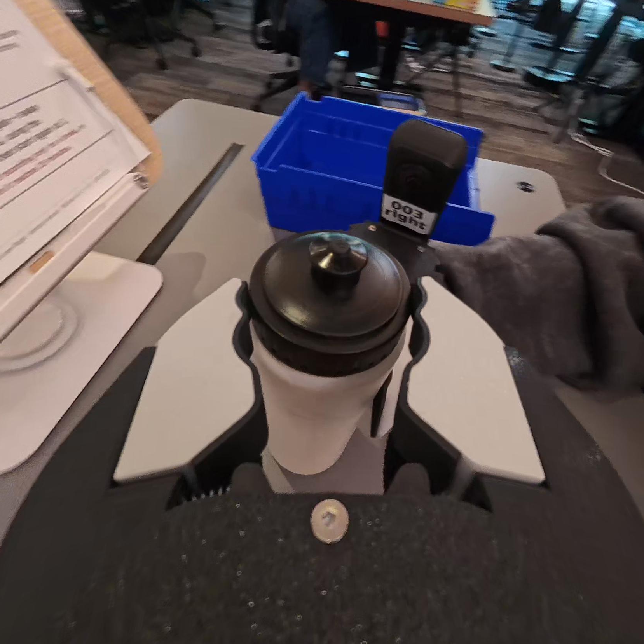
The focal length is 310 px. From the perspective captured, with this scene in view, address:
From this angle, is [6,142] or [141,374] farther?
[6,142]

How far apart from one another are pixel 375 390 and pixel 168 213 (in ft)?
1.376

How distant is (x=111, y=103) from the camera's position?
0.263 meters

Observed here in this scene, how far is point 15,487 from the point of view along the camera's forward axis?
0.255 m

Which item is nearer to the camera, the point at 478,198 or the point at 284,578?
the point at 284,578

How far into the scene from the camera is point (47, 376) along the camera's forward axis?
0.298 meters

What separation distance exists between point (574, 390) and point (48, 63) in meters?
0.550

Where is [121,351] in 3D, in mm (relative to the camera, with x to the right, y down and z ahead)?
(-197, 28, 320)

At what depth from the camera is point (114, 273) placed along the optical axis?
367mm

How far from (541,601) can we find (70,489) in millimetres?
77

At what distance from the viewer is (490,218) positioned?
327 millimetres

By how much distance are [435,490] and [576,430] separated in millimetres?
33

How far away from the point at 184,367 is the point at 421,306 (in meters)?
0.074

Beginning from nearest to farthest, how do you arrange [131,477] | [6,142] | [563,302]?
[131,477]
[6,142]
[563,302]

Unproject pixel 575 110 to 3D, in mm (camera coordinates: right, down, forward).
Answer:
(2024, -1687, 2302)

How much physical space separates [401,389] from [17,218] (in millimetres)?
259

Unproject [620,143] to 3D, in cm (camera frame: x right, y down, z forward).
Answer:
(229.5, -137.0, 222.1)

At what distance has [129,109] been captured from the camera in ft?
0.909

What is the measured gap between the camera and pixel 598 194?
1.805 m

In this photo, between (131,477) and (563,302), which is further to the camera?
(563,302)

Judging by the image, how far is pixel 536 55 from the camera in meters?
3.309

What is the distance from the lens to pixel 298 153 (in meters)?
0.495

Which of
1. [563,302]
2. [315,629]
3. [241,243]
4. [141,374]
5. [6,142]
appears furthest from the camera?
[241,243]
